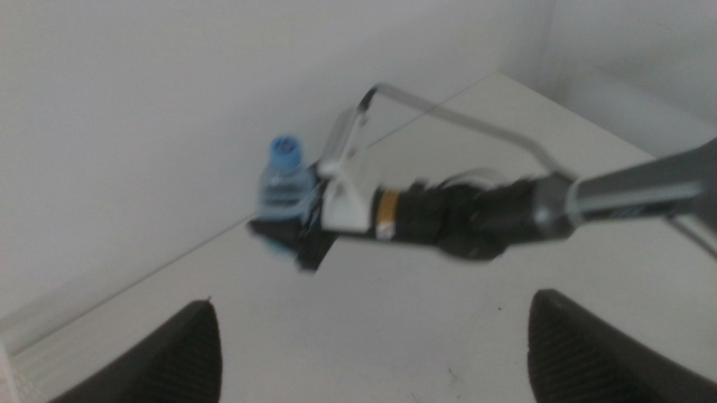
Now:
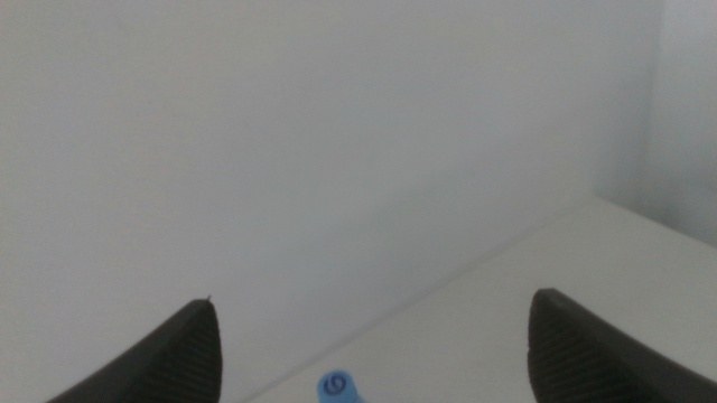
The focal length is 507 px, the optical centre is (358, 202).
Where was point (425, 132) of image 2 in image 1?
[343, 17]
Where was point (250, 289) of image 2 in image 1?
[178, 171]
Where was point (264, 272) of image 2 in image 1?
[191, 155]
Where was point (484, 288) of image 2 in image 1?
[397, 164]
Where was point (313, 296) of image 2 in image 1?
[239, 175]
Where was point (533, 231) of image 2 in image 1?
[444, 111]
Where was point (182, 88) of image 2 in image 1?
out of view
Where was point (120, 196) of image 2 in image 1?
[39, 84]
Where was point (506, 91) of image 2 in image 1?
out of view
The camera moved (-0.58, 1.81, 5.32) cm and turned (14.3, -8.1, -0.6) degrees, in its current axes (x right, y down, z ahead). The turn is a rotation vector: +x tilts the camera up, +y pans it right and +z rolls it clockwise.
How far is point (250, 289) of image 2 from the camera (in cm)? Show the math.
Same point in image 1: (178, 171)
Lens distortion: small
Corrected for the turn = (178, 171) rotated by (-14.3, 8.1, 0.6) degrees = (253, 296)
Shift in y = 296 - 289 = 7 px, too small to triangulate
Depth ≈ 59.9 cm
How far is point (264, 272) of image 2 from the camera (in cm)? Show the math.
Same point in image 1: (191, 155)
Lens distortion: small
Corrected for the turn = (191, 155) rotated by (-14.3, 8.1, 0.6) degrees = (267, 281)
Shift in y = 281 - 272 = 9 px, too small to triangulate
Depth ≈ 60.0 cm
